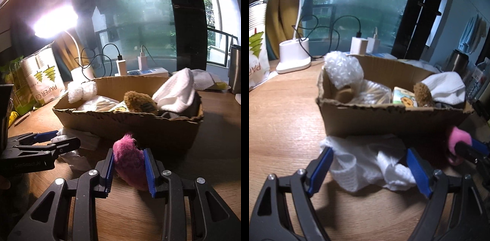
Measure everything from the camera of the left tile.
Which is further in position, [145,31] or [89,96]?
[145,31]

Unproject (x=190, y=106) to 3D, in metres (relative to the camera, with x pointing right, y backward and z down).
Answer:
(0.093, -0.132, -0.019)

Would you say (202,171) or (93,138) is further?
(93,138)

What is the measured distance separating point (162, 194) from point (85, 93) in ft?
0.790

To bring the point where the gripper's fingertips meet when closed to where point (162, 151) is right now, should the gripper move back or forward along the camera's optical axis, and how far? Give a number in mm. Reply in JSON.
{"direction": "forward", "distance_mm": 35}

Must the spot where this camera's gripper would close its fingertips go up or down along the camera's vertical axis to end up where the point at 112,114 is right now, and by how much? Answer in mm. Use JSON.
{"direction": "up", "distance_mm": 45}

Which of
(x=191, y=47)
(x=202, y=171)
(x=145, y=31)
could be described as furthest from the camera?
(x=145, y=31)

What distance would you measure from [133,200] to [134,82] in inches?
8.83

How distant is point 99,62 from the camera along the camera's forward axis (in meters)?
0.463

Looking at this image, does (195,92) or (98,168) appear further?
(195,92)

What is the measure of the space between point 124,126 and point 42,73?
0.399m

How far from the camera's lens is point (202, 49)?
316 mm

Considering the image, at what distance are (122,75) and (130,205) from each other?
1.153 feet

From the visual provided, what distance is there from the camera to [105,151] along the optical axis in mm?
187

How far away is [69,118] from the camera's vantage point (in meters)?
0.195

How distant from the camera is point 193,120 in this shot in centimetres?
10.9

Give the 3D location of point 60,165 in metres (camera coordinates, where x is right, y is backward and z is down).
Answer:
(-0.113, -0.180, 0.083)

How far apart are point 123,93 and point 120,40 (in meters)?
0.366

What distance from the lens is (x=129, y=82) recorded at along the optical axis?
0.814 ft

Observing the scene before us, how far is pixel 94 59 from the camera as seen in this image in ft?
1.482

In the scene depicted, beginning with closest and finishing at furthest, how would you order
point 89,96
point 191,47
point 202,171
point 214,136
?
1. point 202,171
2. point 214,136
3. point 89,96
4. point 191,47

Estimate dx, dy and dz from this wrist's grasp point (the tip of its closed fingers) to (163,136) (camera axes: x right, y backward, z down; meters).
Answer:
(0.046, -0.014, -0.016)

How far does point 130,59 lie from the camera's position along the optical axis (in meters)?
0.508

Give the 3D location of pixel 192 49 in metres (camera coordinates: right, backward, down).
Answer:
(0.300, -0.345, -0.307)

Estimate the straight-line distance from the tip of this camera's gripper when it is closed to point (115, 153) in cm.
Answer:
2.6

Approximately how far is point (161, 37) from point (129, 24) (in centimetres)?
16.1

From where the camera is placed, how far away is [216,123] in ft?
0.566
